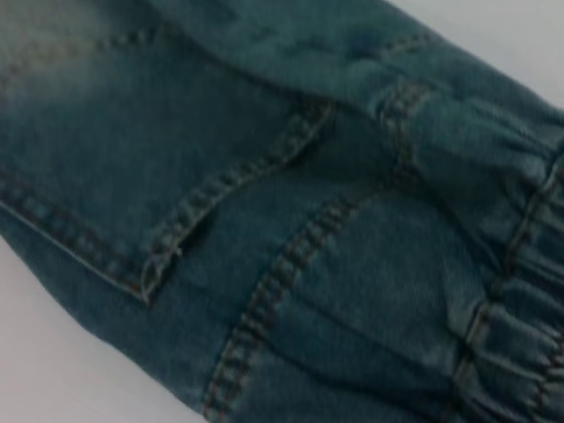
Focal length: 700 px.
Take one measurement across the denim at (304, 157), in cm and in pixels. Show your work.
Actual size: about 18.0 cm
Edge pixels: (164, 385), (396, 10)
Apparent size = sqrt((396 - 164)^2 + (385 - 10)^2) = 441 px
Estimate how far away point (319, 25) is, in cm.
31.0
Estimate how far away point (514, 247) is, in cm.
22.5
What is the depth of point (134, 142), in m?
0.279
